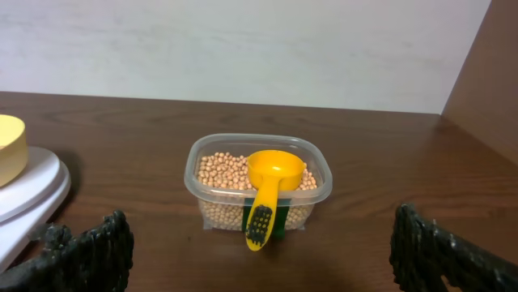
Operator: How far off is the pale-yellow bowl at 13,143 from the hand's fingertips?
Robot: Roughly 306 millimeters.
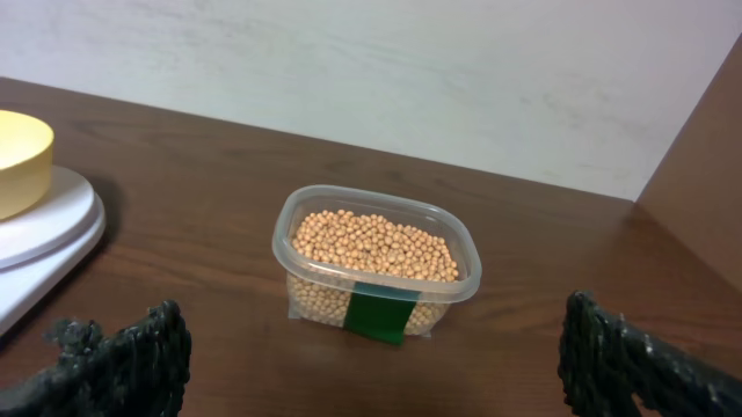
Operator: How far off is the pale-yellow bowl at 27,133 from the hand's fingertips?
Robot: Roughly 358 millimeters.
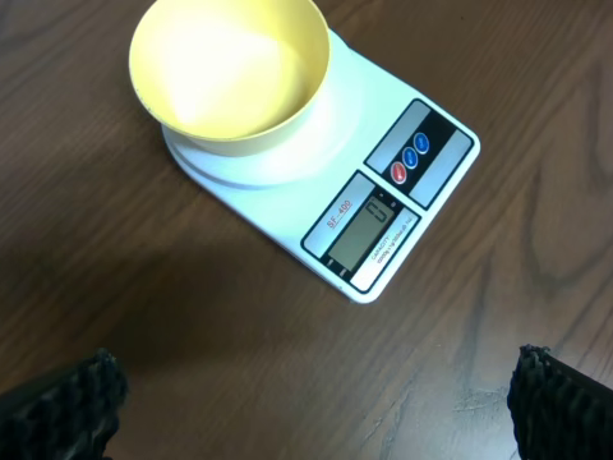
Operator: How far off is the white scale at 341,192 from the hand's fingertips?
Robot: Roughly 197 millimeters.
